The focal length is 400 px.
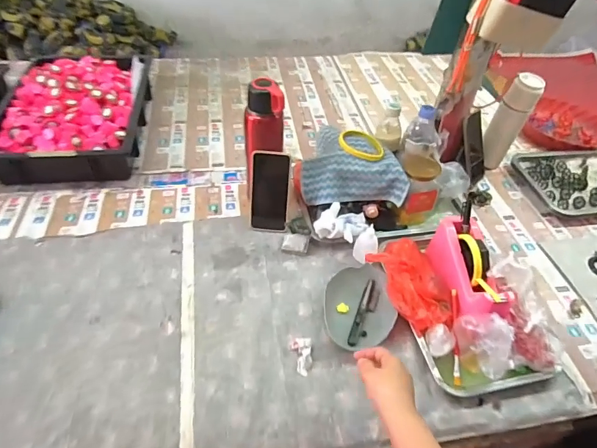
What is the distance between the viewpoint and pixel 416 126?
0.83 meters

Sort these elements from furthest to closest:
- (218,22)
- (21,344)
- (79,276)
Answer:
1. (218,22)
2. (79,276)
3. (21,344)

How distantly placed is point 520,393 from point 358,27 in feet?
7.15

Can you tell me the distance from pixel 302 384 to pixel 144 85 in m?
0.83

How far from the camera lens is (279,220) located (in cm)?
79.1

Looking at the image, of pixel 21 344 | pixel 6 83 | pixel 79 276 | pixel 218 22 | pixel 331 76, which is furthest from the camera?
pixel 218 22

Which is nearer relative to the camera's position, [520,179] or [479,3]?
[479,3]

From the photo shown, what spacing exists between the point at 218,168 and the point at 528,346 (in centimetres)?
70.6

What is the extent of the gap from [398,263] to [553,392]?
11.58 inches

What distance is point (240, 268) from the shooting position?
2.436 feet

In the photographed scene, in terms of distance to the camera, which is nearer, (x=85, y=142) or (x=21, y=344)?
(x=21, y=344)

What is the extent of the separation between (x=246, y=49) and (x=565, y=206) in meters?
1.98

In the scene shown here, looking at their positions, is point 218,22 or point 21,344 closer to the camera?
point 21,344

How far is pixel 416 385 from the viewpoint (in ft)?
1.99

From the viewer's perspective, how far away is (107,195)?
85.7 centimetres

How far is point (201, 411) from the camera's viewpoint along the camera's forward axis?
22.32 inches

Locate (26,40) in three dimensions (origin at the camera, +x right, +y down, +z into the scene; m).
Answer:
(-1.221, -0.824, 1.797)

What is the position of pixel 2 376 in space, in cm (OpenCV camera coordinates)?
(-43.4, 22.4, 58.8)

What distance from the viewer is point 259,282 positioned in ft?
2.37

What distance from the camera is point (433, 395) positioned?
23.58 inches

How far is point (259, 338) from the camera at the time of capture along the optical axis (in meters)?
0.65

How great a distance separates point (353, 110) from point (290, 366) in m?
0.76

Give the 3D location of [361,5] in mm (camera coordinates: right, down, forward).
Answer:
(348, -1215, 2228)
